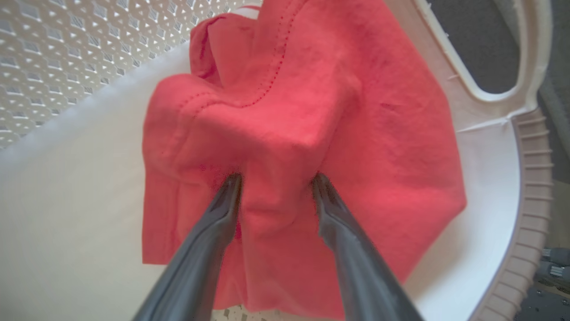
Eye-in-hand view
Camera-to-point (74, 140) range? 12.5 centimetres
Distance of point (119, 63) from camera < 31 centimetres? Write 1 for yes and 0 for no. 1
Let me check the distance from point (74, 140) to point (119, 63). 5.3 centimetres
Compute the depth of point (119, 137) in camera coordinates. 13.4 centimetres
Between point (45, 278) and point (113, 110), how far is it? 10.7 centimetres
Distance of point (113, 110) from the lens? 13.2 centimetres
